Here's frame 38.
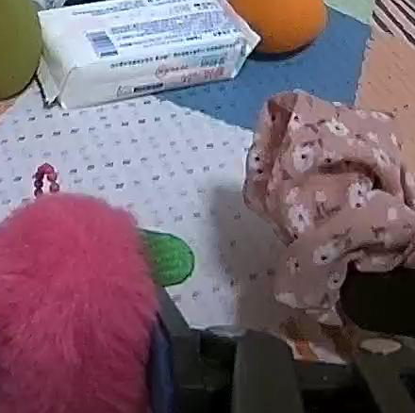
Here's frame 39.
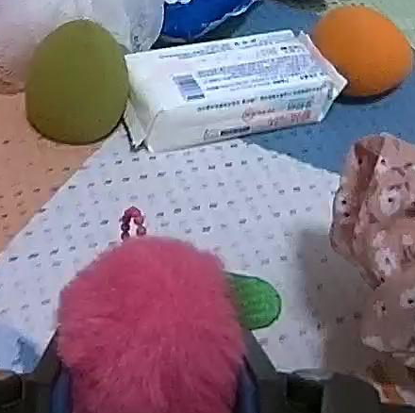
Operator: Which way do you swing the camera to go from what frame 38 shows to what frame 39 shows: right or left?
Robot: Left
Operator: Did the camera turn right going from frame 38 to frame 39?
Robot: No
